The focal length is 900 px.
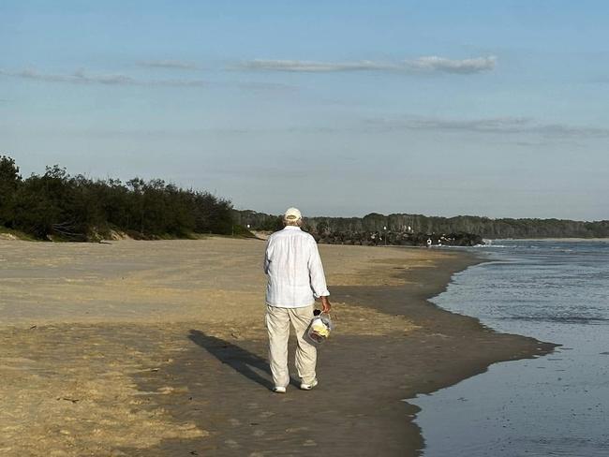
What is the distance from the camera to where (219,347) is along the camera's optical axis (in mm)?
13414

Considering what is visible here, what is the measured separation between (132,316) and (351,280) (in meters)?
15.4

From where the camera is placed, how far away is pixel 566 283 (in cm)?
3262

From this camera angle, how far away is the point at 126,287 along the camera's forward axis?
75.2 feet

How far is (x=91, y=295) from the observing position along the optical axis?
2030 cm

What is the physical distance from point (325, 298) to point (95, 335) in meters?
5.29

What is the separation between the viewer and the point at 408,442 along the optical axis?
782cm

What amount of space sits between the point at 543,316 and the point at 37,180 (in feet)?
155

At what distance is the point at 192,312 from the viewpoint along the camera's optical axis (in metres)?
18.2

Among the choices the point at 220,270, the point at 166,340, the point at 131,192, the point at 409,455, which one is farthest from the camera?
the point at 131,192

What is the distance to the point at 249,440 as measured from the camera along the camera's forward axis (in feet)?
25.2

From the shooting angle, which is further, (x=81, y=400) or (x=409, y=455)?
(x=81, y=400)

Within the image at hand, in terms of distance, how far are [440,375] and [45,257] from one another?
25.6 meters

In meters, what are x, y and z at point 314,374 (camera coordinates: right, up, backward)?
(0.11, -1.64, -10.14)

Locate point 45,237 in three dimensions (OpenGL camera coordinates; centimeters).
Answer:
(-1612, -55, -5591)

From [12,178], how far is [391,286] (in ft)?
122

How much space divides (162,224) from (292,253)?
68.4m

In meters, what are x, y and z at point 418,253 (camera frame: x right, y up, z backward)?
(9.60, -2.09, -75.75)

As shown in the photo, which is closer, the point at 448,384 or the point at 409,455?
the point at 409,455

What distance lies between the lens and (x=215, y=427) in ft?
26.8

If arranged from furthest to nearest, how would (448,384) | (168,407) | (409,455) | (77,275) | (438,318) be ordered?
(77,275), (438,318), (448,384), (168,407), (409,455)

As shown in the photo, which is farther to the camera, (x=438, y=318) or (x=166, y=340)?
(x=438, y=318)

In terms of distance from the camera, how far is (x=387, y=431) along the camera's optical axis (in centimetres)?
826
